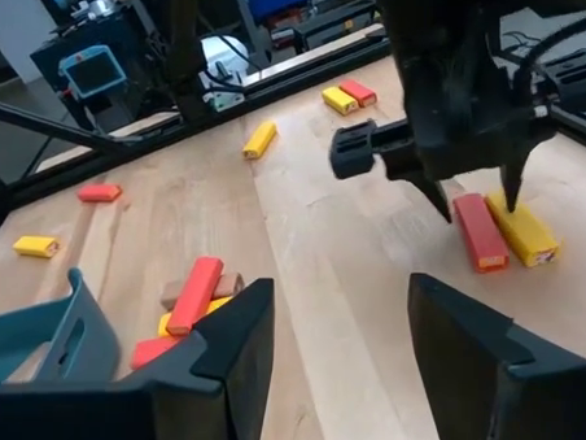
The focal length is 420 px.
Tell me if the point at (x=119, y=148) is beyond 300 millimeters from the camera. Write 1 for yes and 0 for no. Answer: 1
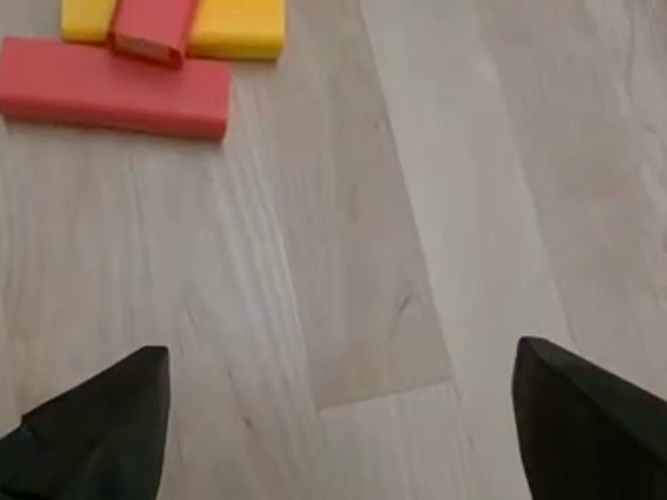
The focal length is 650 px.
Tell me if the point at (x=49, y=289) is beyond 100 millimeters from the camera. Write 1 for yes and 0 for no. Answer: 1
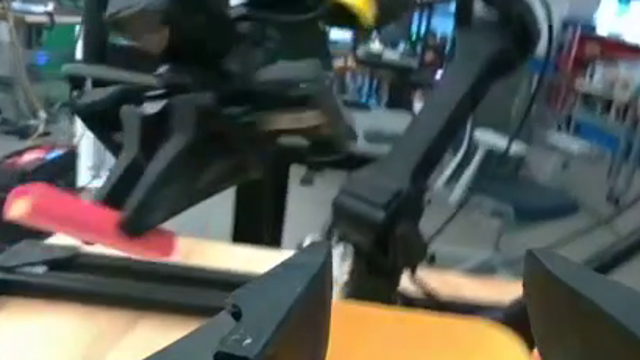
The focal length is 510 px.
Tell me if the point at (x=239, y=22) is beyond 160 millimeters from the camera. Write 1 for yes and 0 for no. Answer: 1
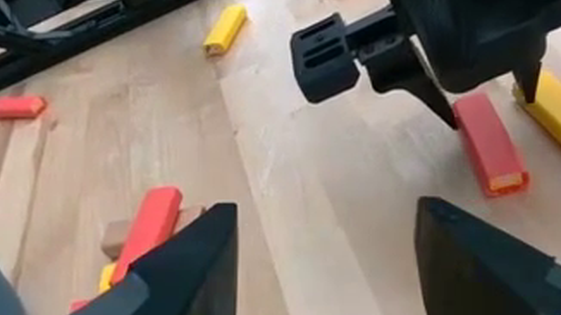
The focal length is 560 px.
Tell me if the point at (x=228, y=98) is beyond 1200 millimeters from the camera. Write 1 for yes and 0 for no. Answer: 0
